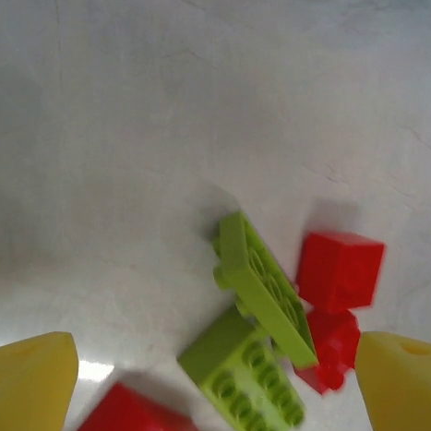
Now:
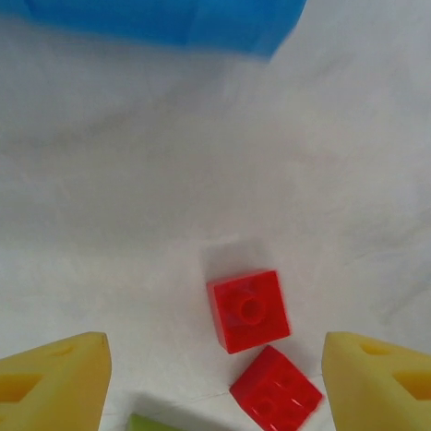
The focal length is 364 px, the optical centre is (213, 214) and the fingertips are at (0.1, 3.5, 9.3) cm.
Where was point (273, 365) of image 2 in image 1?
[343, 328]
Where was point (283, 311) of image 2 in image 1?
[374, 285]
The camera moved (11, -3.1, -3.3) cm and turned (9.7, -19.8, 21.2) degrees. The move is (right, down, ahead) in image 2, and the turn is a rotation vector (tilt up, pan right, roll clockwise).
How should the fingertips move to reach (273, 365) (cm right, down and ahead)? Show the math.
In image 1: (343, 328)
Lens distortion: small
With the camera's turn undone = (343, 328) rotated by (-9.7, 19.8, -21.2) degrees = (588, 336)
Shift in x = 588 - 273 = 315 px
Pixels from centre = 588 - 213 = 375 px
Depth = (focal length × move right - pixels from centre × move ahead) / shift = (364 × 11 - 375 × (-3.3)) / 315 = (4004 - (-1237.5)) / 315 = 5241.5 / 315 = 16.6 cm
Right of the camera = (x - centre x) × depth / focal length = (273 - 213) × 16.6 / 364 = 2.7 cm
Down from the camera = (y - centre y) × depth / focal length = (365 - 214) × 16.6 / 364 = 6.9 cm
Offset = (right, down, depth) - fingertips = (2.7, 6.9, 16.6) - (0.1, 3.5, 9.3) = (2.6, 3.4, 7.3) cm
Is that point where the fingertips would close? no
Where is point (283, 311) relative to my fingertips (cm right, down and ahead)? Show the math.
In image 1: (374, 285)
Lens distortion: small
With the camera's turn undone = (374, 285) rotated by (-9.7, 19.8, -21.2) degrees = (605, 267)
Shift in x = 605 - 283 = 322 px
Pixels from centre = 605 - 213 = 392 px
Depth = (focal length × move right - pixels from centre × move ahead) / shift = (364 × 11 - 392 × (-3.3)) / 322 = (4004 - (-1293.6)) / 322 = 5297.6 / 322 = 16.5 cm
Right of the camera = (x - centre x) × depth / focal length = (283 - 213) × 16.5 / 364 = 3.2 cm
Down from the camera = (y - centre y) × depth / focal length = (311 - 214) × 16.5 / 364 = 4.4 cm
Offset = (right, down, depth) - fingertips = (3.2, 4.4, 16.5) - (0.1, 3.5, 9.3) = (3.1, 0.9, 7.2) cm
Is that point where the fingertips would close? no
